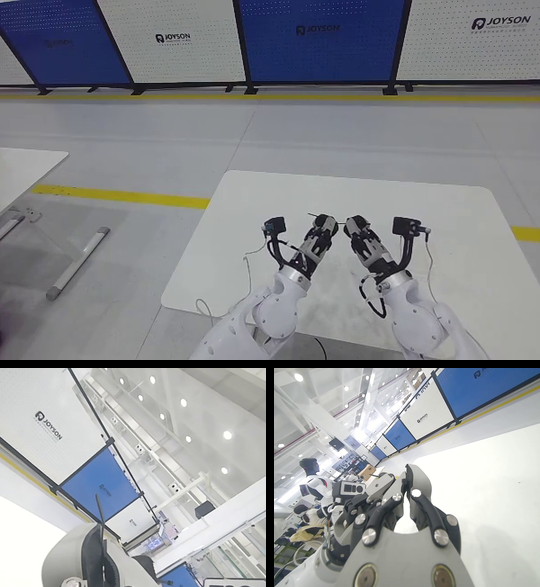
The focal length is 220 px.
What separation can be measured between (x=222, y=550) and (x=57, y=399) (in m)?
4.453

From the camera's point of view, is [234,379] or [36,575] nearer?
[36,575]

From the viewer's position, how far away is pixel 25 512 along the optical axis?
0.527 metres

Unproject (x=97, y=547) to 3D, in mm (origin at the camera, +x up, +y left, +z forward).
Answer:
(-40, 20, 119)

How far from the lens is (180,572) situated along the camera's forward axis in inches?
138.72

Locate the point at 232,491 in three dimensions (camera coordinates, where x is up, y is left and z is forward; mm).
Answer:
(-349, -2145, 5004)

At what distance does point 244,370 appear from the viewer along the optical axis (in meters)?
3.711

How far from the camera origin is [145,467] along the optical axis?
19.247 feet

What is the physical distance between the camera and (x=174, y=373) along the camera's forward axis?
5.204 metres

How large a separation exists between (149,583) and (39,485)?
2.612 meters

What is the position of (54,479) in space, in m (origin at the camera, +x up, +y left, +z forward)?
(-0.009, 0.961, 2.581)

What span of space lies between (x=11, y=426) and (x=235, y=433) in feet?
12.420

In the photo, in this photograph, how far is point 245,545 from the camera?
4.873 meters

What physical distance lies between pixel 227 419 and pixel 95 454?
2827 mm

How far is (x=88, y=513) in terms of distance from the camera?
3212 mm

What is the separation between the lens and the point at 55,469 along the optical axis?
2.515 meters

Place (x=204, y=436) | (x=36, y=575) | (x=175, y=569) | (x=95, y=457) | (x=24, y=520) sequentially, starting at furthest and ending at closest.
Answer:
(x=204, y=436)
(x=175, y=569)
(x=95, y=457)
(x=24, y=520)
(x=36, y=575)

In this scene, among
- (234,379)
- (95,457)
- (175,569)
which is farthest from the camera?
(234,379)

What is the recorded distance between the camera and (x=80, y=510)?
3.165 m

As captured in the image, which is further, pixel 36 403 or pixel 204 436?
pixel 204 436

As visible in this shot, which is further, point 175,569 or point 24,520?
point 175,569

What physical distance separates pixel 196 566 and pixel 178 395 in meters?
3.664

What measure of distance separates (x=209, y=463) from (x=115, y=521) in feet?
9.155
